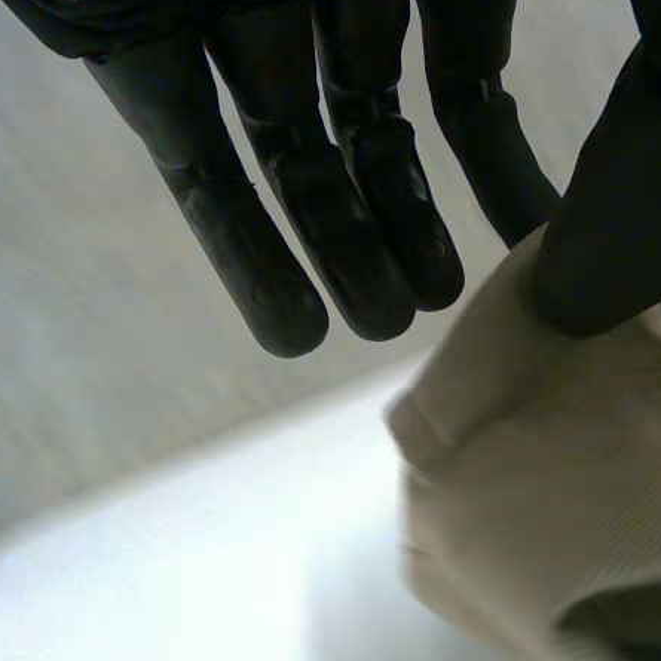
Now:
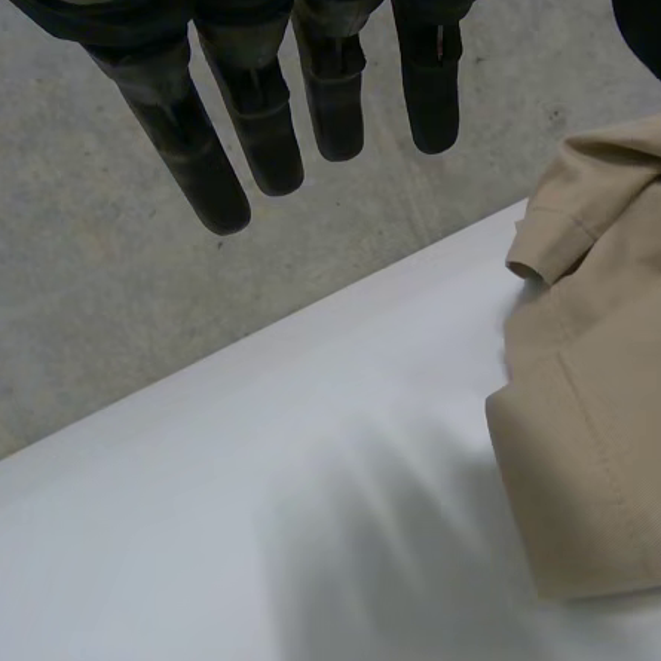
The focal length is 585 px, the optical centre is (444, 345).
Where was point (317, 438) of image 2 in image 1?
[362, 574]
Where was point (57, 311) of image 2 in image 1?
[123, 379]
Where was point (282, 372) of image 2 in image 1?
[338, 472]
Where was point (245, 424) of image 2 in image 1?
[290, 536]
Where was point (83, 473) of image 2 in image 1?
[121, 565]
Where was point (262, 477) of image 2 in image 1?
[296, 617]
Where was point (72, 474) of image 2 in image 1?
[110, 564]
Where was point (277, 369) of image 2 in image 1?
[332, 467]
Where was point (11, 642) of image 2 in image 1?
out of view
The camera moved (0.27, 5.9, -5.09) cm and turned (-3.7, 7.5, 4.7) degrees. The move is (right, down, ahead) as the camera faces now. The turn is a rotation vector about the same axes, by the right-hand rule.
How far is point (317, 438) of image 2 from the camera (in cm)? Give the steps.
In image 1: (362, 574)
Lens distortion: small
Corrected for the turn = (362, 574) rotated by (3.7, -7.5, -4.7) degrees = (303, 546)
Shift in y = 546 - 438 = 108 px
Pixels from centre = 546 - 345 = 201 px
Depth = (focal length * move down - pixels from centre * move ahead) / shift = (585 * 5.9 - 201 * (-5.09)) / 108 = (3451.5 - (-1023.09)) / 108 = 4474.59 / 108 = 41.4 cm
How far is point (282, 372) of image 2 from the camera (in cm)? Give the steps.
In image 1: (338, 472)
Lens distortion: small
Corrected for the turn = (338, 472) rotated by (3.7, -7.5, -4.7) degrees = (268, 448)
Shift in y = 448 - 372 = 76 px
Pixels from centre = 448 - 345 = 103 px
Depth = (focal length * move down - pixels from centre * move ahead) / shift = (585 * 5.9 - 103 * (-5.09)) / 76 = (3451.5 - (-524.27)) / 76 = 3975.77 / 76 = 52.3 cm
